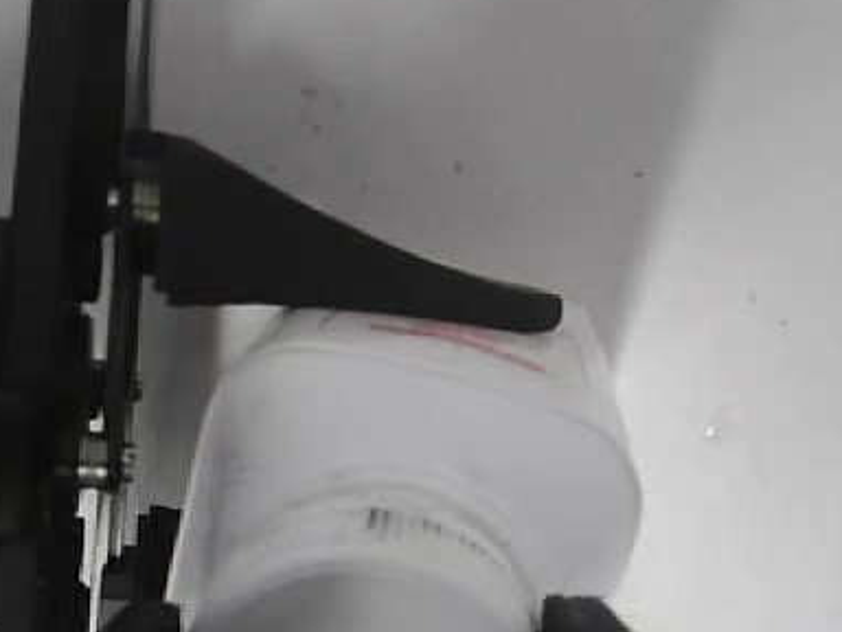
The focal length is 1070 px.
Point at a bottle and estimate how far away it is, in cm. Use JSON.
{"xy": [406, 481], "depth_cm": 12.1}
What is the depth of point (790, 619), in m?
0.238
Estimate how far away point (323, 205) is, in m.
0.224
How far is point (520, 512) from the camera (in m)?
0.126
